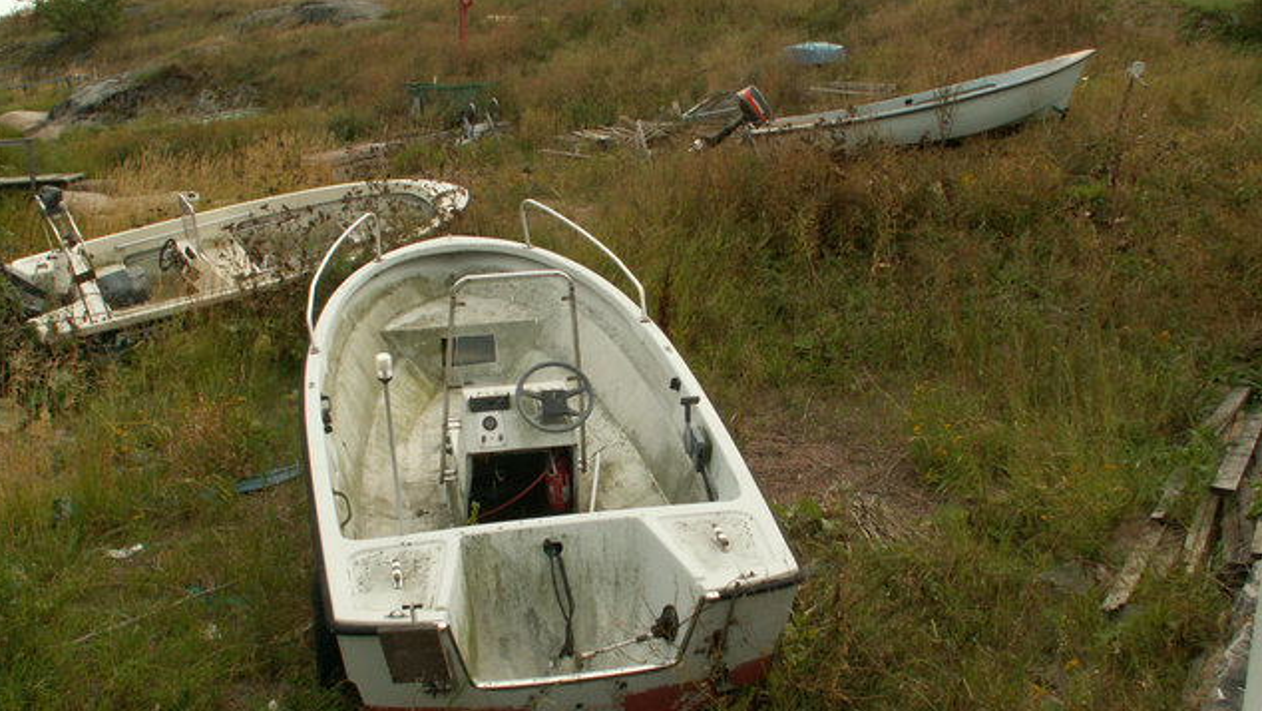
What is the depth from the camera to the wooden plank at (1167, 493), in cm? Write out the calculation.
Edge pixels: (1183, 468), (1156, 523)
Real span parallel to the image plane ~ 29.3 cm
Span in pixels = sqrt((1183 - 1156)**2 + (523 - 468)**2) = 61 px
Focal length ~ 1020 px
Depth = focal length * real span / span in pixels = 1020 * 29.3 / 61 = 489.9 cm
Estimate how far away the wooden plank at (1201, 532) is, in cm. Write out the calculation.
Edge pixels: (1213, 492), (1186, 573)
Real span parallel to the image plane ~ 37.1 cm
Span in pixels = sqrt((1213 - 1186)**2 + (573 - 492)**2) = 85 px
Depth = focal length * real span / span in pixels = 1020 * 37.1 / 85 = 445.2 cm
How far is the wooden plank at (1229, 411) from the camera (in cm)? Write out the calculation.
Edge pixels: (1247, 385), (1210, 430)
Real span parallel to the image plane ~ 30.9 cm
Span in pixels = sqrt((1247 - 1210)**2 + (430 - 385)**2) = 58 px
Depth = focal length * real span / span in pixels = 1020 * 30.9 / 58 = 543.4 cm
